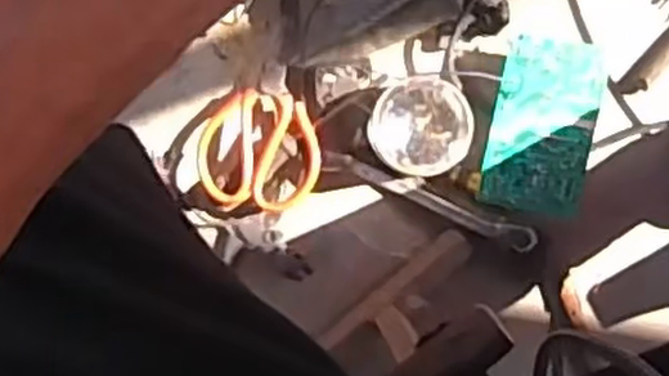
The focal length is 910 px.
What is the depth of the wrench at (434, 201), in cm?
80.6
